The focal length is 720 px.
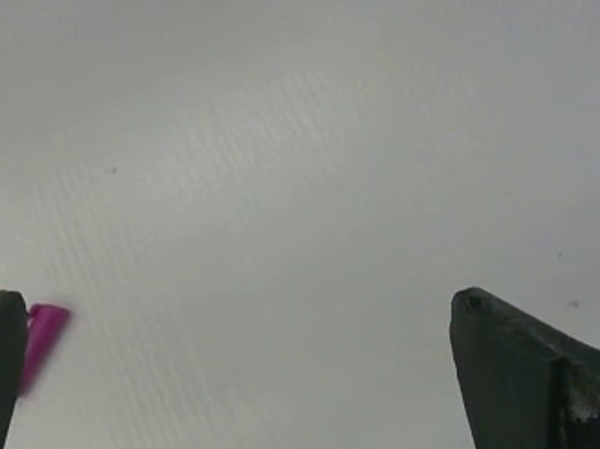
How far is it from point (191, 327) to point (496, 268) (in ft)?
0.421

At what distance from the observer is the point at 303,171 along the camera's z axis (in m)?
0.313

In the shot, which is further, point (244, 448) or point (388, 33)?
point (388, 33)

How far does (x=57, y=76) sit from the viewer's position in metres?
0.320

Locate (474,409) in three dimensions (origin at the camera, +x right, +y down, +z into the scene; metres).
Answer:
(0.033, 0.035, 0.139)

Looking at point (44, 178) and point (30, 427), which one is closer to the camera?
point (30, 427)

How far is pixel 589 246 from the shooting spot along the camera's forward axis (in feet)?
1.012

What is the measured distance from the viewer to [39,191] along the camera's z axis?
308 millimetres

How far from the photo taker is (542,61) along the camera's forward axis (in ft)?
1.072

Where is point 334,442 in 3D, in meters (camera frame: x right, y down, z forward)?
(0.014, 0.087, 0.288)

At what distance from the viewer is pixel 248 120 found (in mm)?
318

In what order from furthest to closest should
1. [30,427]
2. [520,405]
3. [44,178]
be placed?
[44,178], [30,427], [520,405]

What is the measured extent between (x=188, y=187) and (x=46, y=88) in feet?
0.266

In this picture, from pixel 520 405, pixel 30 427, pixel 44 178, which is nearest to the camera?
pixel 520 405

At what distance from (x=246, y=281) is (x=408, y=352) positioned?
0.072 m

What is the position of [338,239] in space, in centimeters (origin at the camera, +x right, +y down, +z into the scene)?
(1.6, 0.6, 30.6)

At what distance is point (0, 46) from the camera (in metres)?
0.323

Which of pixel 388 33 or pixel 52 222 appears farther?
pixel 388 33

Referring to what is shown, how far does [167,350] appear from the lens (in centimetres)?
29.4

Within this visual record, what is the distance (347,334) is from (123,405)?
96 millimetres

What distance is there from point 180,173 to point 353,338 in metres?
0.102

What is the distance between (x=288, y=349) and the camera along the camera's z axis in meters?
0.296
